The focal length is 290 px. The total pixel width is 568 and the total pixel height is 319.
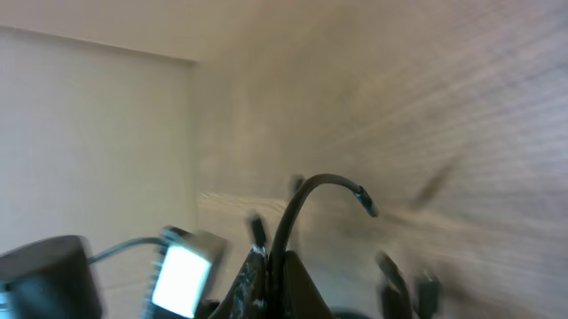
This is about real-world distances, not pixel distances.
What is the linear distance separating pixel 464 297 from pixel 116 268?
82.2cm

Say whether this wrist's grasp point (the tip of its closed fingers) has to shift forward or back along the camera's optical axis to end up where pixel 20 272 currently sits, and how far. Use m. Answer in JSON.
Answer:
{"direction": "forward", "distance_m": 0.067}

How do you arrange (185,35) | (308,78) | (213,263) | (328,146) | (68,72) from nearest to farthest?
(213,263) < (328,146) < (308,78) < (185,35) < (68,72)

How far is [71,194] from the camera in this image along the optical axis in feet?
2.424

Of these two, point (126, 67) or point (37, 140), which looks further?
point (126, 67)

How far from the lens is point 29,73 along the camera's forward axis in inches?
28.38

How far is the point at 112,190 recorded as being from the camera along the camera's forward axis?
781 millimetres

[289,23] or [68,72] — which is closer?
[289,23]

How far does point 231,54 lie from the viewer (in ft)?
2.046

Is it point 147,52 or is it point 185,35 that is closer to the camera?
point 185,35

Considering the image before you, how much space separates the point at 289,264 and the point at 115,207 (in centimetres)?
84.2

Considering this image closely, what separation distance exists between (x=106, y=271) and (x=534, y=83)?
0.912 m

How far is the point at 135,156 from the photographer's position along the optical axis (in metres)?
0.817

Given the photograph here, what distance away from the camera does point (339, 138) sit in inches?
12.65

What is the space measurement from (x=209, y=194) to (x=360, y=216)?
20.95 inches

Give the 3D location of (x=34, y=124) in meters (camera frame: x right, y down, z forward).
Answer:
(-0.624, -0.085, 0.719)

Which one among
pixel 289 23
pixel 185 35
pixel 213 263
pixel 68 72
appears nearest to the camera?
pixel 213 263

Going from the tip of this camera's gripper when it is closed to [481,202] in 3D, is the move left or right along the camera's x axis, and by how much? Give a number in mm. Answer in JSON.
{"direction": "right", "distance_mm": 138}

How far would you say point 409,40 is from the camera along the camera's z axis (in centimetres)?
24.6

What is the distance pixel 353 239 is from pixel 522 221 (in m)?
0.152

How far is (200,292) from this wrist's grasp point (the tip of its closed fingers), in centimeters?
9.9

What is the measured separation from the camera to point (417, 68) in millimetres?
239

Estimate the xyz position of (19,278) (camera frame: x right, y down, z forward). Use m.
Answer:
(-0.143, 0.066, 0.156)

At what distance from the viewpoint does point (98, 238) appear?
75.2cm

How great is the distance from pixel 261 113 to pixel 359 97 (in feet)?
0.752

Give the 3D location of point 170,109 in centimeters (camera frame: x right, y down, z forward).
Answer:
(-33.7, -14.9, 87.6)

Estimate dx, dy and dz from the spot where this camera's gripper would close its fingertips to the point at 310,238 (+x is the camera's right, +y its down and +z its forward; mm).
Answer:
(37, 68, 273)
